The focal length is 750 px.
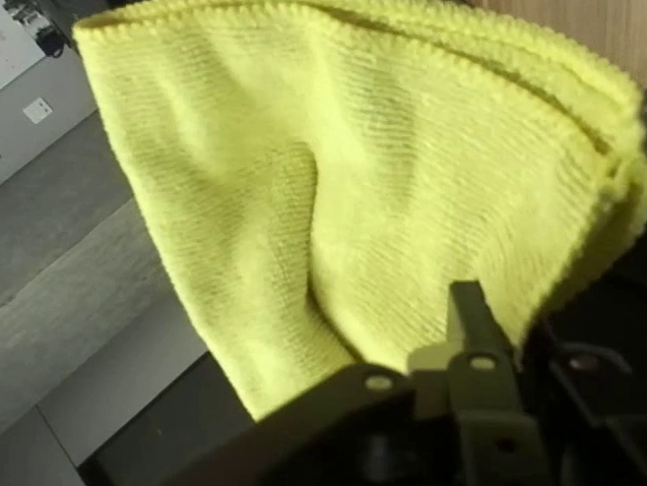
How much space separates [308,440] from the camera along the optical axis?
0.345 feet

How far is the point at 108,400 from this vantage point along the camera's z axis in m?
4.058

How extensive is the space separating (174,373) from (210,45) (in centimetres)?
400.3

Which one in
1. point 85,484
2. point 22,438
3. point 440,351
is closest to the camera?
point 440,351

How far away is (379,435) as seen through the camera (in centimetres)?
11.7

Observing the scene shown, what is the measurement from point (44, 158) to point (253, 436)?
425.0cm

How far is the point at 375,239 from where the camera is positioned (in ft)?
0.637

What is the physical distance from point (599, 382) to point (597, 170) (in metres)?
0.039

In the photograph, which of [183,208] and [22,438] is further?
[22,438]

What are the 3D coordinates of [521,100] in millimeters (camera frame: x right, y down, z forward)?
(39, -28, 146)

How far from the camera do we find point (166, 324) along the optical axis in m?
4.192

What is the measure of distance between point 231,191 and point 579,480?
125 mm

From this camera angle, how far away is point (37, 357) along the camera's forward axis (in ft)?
13.081

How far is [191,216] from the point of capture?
0.701ft

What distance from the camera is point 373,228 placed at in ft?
0.635

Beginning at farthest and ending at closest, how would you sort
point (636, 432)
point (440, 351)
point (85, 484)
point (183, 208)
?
point (85, 484)
point (183, 208)
point (440, 351)
point (636, 432)

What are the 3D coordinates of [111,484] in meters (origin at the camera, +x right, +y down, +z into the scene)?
(-1.033, 1.179, 3.718)

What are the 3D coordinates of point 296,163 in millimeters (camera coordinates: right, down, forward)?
(-7, -22, 206)

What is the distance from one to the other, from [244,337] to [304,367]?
2.1 cm

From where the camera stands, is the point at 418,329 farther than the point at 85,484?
No

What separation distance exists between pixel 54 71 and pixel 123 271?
42.25 inches

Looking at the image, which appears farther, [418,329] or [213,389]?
[213,389]

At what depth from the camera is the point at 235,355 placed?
227 mm
